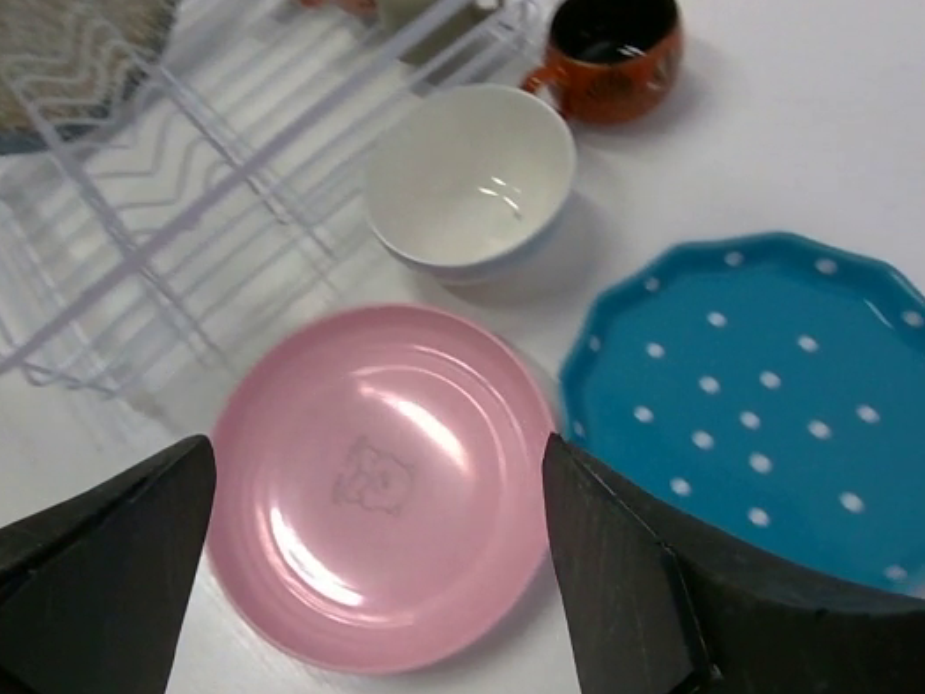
On screen, must the teal dotted plate located at (760, 377) move down or up to reach the pink plate located at (376, 536)? down
The teal dotted plate located at (760, 377) is where the white bowl located at (469, 180) has to end up. Which way does it move, left or right? right
In the picture, would the teal dotted plate located at (760, 377) be moved right or left to get to the pink plate located at (376, 536)? left
Is the pink plate located at (376, 536) down or up from the white bowl located at (469, 180) as it appears in the image? down
Would the robot find the white bowl located at (469, 180) too wide for its fingers, which open to 30 centimetres? True or false? false
